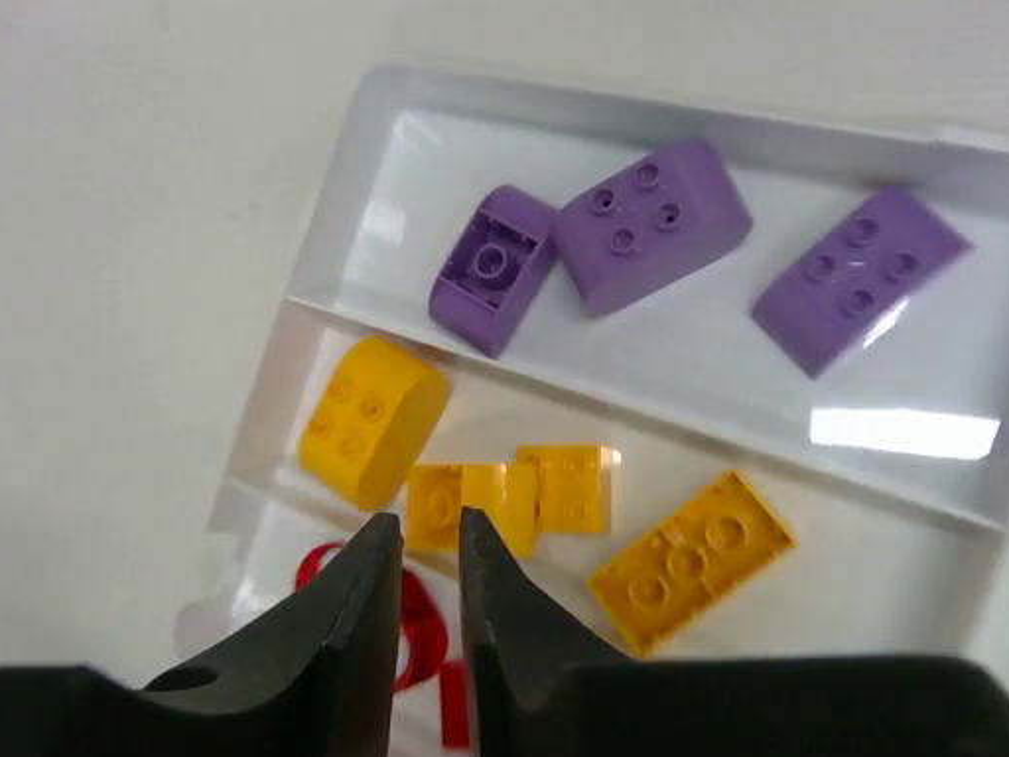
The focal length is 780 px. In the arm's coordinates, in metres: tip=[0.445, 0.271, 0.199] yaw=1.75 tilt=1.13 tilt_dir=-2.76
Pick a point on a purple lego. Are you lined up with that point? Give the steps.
Purple lego: at (665, 215)
Spot straight below the gripper: (609, 559)
Offset right in the picture ≈ 0.035 m
Offset up in the picture ≈ 0.108 m
Picture right, in the arm's axes = (cos(yaw), sin(yaw)) = (cos(1.75), sin(1.75)) = (-0.178, 0.984)
Picture up, in the arm's axes = (-sin(yaw), cos(yaw)) = (-0.984, -0.178)
Move = offset right × picture right + offset up × picture up = 0.035 × (-0.178, 0.984) + 0.108 × (-0.984, -0.178) = (-0.113, 0.015) m
Target = tip + move = (0.445, 0.271) + (-0.113, 0.015) = (0.332, 0.286) m
Distance to move = √((-0.113)² + 0.015²) = 0.114 m
Lined up (within 0.02 m)? 0.114 ≥ 0.02, so no
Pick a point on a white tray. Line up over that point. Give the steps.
White tray: at (897, 460)
Spot straight below the gripper: (609, 559)
Offset right in the picture ≈ 0.098 m
Offset up in the picture ≈ 0.029 m
Picture right, in the arm's axes = (cos(yaw), sin(yaw)) = (cos(1.75), sin(1.75)) = (-0.178, 0.984)
Picture up, in the arm's axes = (-sin(yaw), cos(yaw)) = (-0.984, -0.178)
Move = offset right × picture right + offset up × picture up = 0.098 × (-0.178, 0.984) + 0.029 × (-0.984, -0.178) = (-0.046, 0.091) m
Target = tip + move = (0.445, 0.271) + (-0.046, 0.091) = (0.399, 0.362) m
Distance to move = √((-0.046)² + 0.091²) = 0.102 m
Lined up to begin with (within 0.02 m)? 0.102 ≥ 0.02, so no
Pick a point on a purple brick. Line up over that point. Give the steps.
Purple brick: at (503, 255)
Spot straight below the gripper: (609, 559)
Offset right in the picture ≈ -0.026 m
Offset up in the picture ≈ 0.113 m
Picture right, in the arm's axes = (cos(yaw), sin(yaw)) = (cos(1.75), sin(1.75)) = (-0.178, 0.984)
Picture up, in the arm's axes = (-sin(yaw), cos(yaw)) = (-0.984, -0.178)
Move = offset right × picture right + offset up × picture up = -0.026 × (-0.178, 0.984) + 0.113 × (-0.984, -0.178) = (-0.107, -0.046) m
Target = tip + move = (0.445, 0.271) + (-0.107, -0.046) = (0.338, 0.225) m
Distance to move = √((-0.107)² + (-0.046)²) = 0.116 m
Lined up to begin with (within 0.02 m)? 0.116 ≥ 0.02, so no
